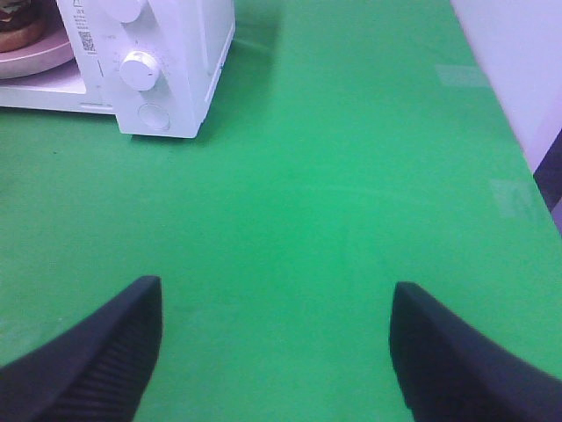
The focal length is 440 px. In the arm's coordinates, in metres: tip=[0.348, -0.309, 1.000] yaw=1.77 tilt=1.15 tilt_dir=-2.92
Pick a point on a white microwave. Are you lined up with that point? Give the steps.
White microwave: pixel (167, 62)
Spot straight below the gripper: below the image
Error right in the image ≈ -0.115 m
Error up in the image ≈ 0.356 m
Image right, in the arm's axes = (cos(yaw), sin(yaw)) = (cos(1.77), sin(1.77)) = (-0.198, 0.980)
Image up, in the arm's axes = (-sin(yaw), cos(yaw)) = (-0.980, -0.198)
Move = error right * image right + error up * image up = -0.115 * (-0.198, 0.980) + 0.356 * (-0.980, -0.198) = (-0.326, -0.183) m
Goal = tip + move = (0.348, -0.309) + (-0.326, -0.183) = (0.022, -0.492) m
Distance to move = sqrt((-0.326)^2 + (-0.183)^2) = 0.374 m
Lined up (within 0.02 m)? 0.374 >= 0.02, so no
